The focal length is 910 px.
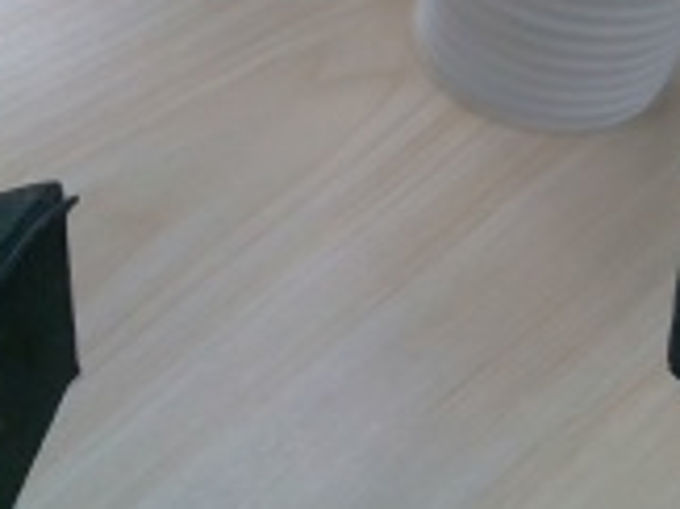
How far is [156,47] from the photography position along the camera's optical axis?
0.803 feet

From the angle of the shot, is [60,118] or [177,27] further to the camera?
[177,27]

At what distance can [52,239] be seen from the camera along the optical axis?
0.09 metres

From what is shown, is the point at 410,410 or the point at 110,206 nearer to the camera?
the point at 410,410

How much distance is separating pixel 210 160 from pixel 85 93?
0.132 feet

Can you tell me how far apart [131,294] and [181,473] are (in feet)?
0.14

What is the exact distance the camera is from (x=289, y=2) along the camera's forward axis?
0.860ft

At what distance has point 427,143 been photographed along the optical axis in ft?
0.77

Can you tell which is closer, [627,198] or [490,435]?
[490,435]

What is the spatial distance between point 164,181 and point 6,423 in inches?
5.60

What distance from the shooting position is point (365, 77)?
0.807 feet

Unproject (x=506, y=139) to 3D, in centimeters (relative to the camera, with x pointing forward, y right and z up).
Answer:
(23.7, 4.3, 3.0)

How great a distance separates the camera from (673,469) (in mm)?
189

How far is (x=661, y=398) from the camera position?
0.651 feet

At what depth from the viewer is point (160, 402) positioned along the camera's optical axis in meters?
0.18

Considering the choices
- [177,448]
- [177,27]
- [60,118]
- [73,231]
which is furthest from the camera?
[177,27]

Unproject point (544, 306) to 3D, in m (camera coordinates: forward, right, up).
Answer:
(0.209, 0.046, -0.011)

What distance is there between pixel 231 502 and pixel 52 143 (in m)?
0.10

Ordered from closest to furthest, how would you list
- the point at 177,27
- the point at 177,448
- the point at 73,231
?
the point at 177,448
the point at 73,231
the point at 177,27

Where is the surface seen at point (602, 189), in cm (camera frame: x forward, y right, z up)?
(23.1, 6.6, 1.7)

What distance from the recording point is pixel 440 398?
0.632 feet

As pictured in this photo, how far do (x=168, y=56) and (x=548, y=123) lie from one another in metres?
0.10
